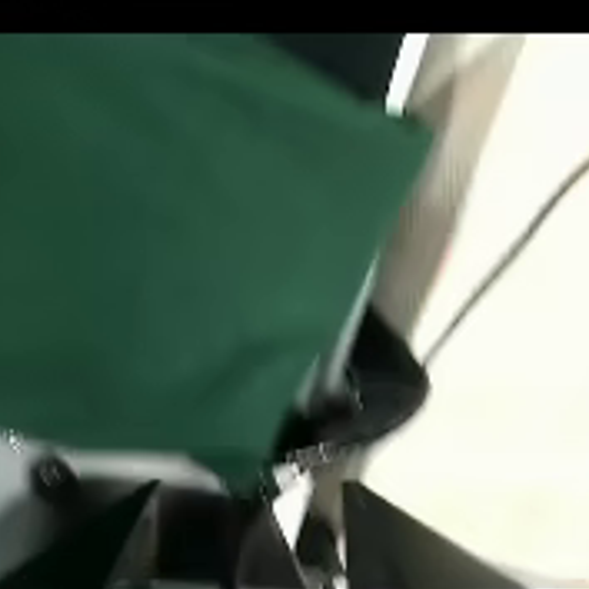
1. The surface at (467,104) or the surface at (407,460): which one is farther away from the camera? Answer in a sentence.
The farther one is the surface at (407,460).
